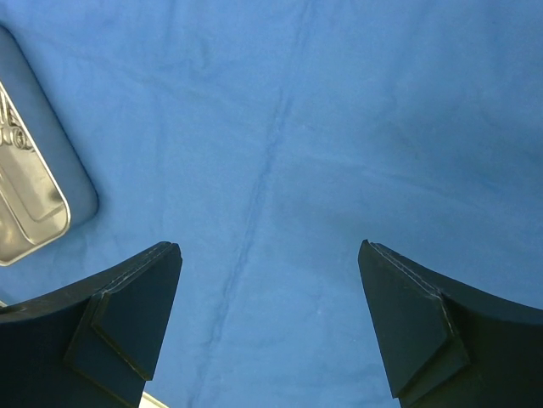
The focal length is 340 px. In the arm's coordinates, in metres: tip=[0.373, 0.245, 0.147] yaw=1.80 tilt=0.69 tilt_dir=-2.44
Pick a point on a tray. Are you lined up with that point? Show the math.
Tray: pixel (25, 212)
Where the gripper would land if lowered vertically: (323, 185)
Offset right in the image ~ -0.364 m
Offset up in the image ~ -0.063 m
Image right, in the arm's axes = (cos(yaw), sin(yaw)) = (cos(1.80), sin(1.80)) = (-0.227, 0.974)
Image up, in the arm's axes = (-sin(yaw), cos(yaw)) = (-0.974, -0.227)
Move = offset right * image right + offset up * image up = -0.364 * (-0.227, 0.974) + (-0.063) * (-0.974, -0.227) = (0.144, -0.340) m
New position = tip + move = (0.373, 0.245) + (0.144, -0.340) = (0.517, -0.095) m
Distance to move = sqrt(0.144**2 + (-0.340)**2) = 0.369 m
Lined up (within 0.02 m)? 0.369 >= 0.02, so no
